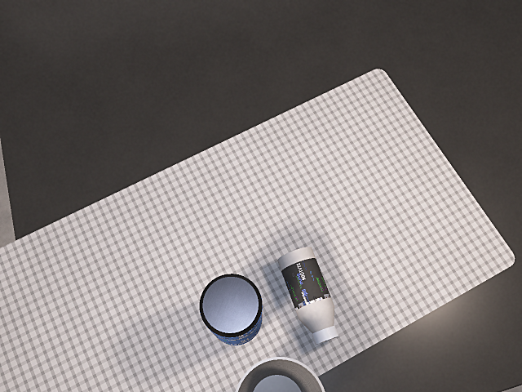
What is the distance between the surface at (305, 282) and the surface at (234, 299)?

about 115 mm

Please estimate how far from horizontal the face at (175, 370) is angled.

about 0°

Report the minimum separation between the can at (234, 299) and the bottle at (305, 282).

about 39 mm

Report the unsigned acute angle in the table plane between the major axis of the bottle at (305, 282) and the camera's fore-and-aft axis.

about 19°

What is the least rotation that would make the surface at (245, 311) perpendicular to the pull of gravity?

about 0°

